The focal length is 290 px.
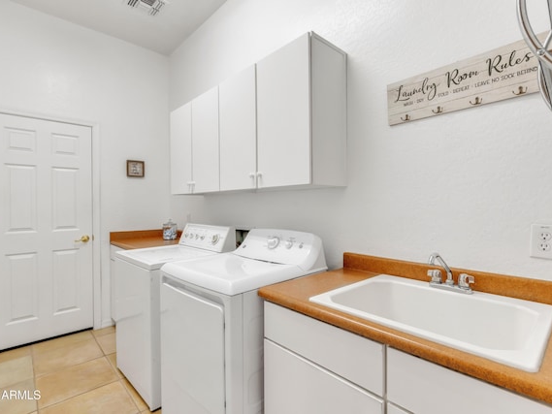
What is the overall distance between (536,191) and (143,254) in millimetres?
2192

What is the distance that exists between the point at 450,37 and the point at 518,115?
1.52 feet

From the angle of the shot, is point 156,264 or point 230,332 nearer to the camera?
point 230,332

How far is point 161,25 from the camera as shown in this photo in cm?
285

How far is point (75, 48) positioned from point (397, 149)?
3.15 meters

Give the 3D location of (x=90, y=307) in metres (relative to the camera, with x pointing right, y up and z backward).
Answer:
(-1.84, -1.00, -2.93)

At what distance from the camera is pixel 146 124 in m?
3.31

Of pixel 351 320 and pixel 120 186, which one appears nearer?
pixel 351 320

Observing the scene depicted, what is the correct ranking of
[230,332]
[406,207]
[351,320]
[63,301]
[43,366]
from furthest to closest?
1. [63,301]
2. [43,366]
3. [406,207]
4. [230,332]
5. [351,320]

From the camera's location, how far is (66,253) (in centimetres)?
279

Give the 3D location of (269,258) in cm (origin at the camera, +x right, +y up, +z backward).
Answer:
(-4, -30, -169)

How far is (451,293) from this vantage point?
45.7 inches

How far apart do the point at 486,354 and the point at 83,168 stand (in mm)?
3323

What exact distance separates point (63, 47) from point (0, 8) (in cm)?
45

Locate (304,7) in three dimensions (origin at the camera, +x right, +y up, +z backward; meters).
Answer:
(0.18, 1.29, -1.88)

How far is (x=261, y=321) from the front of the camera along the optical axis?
1.28m

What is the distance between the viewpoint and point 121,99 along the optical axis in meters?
3.13

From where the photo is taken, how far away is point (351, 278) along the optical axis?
1413 millimetres

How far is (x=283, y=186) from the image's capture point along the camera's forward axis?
5.29ft

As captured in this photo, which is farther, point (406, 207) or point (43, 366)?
point (43, 366)

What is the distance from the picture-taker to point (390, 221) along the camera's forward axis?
1.48 m

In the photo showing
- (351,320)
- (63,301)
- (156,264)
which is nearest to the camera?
(351,320)

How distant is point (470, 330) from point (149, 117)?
3469 millimetres
